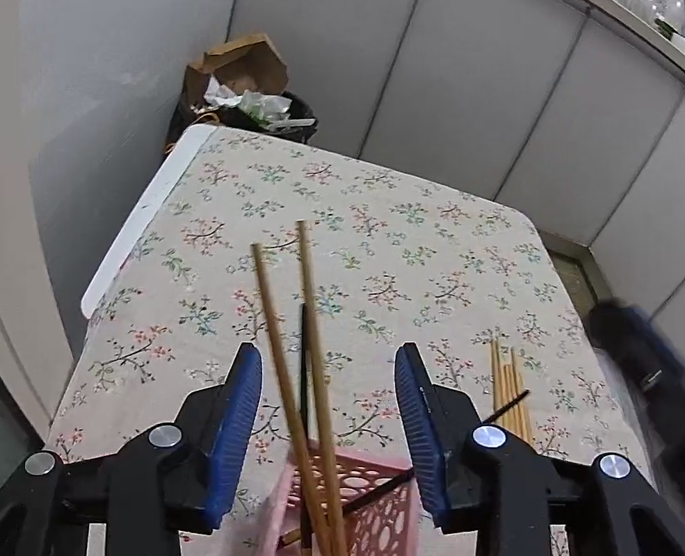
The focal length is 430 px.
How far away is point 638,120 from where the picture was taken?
0.930 m

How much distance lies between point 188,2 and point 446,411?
76.1cm

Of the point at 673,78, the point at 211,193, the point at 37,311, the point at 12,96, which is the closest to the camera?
the point at 12,96

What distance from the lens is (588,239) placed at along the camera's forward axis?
1226 mm

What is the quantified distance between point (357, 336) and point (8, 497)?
1.229 ft

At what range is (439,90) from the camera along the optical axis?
3.114 feet

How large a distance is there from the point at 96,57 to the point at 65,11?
10.3cm

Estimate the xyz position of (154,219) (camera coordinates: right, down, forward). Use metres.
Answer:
(-0.206, -0.063, 0.438)

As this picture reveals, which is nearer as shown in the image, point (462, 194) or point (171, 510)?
point (171, 510)

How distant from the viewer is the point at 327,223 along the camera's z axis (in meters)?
0.524

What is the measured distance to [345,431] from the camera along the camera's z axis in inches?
13.54

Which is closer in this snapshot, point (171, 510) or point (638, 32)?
point (171, 510)

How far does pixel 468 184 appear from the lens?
44.42 inches

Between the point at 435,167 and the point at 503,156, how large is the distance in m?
0.188

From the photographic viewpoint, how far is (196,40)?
2.306ft

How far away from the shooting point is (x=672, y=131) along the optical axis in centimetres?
89.9

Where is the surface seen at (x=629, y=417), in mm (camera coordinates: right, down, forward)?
(731, 367, 876)

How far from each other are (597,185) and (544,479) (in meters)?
1.285

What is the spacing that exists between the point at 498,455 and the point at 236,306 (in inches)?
13.69

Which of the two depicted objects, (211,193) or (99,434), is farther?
(211,193)

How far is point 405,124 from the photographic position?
1.020 m

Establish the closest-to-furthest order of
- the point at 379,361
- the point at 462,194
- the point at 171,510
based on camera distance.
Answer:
the point at 171,510
the point at 379,361
the point at 462,194

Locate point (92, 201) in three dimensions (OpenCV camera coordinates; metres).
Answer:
(-0.352, -0.104, 0.525)
